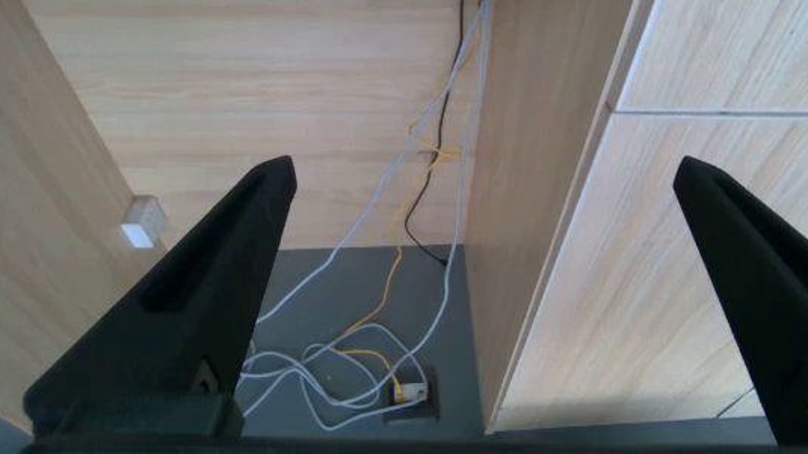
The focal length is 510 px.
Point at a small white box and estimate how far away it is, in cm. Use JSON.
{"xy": [142, 225], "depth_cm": 102.9}
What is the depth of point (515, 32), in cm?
67.7
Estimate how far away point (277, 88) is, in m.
0.93
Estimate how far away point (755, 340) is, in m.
0.10
